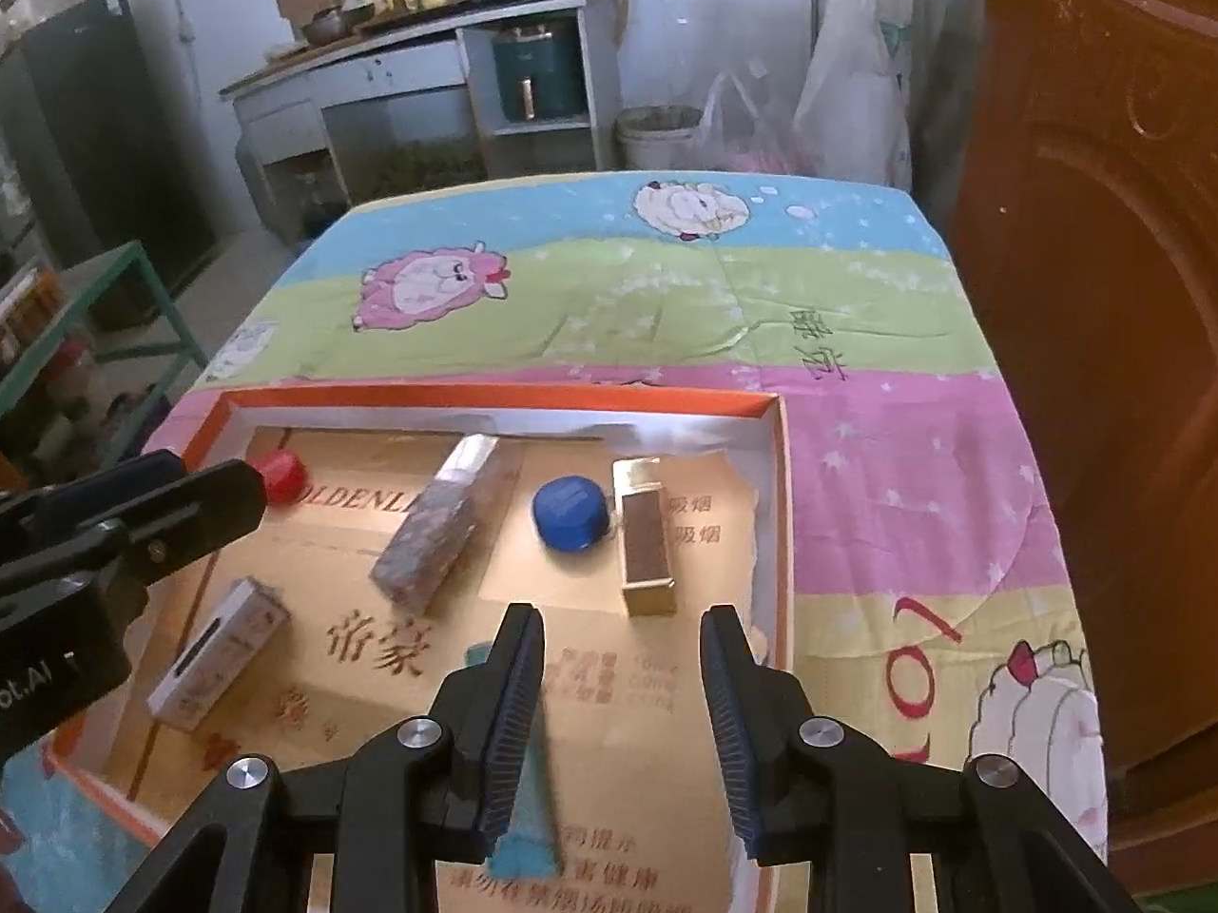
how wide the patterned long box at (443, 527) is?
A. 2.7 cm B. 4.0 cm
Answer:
A
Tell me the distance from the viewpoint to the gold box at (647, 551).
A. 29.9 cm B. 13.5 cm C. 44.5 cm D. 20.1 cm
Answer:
D
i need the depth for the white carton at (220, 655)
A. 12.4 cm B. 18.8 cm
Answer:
B
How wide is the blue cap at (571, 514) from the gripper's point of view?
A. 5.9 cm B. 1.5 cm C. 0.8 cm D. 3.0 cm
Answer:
D
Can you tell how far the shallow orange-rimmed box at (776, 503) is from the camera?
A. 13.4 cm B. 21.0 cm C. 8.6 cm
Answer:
B
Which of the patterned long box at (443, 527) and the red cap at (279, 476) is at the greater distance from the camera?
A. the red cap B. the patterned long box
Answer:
A
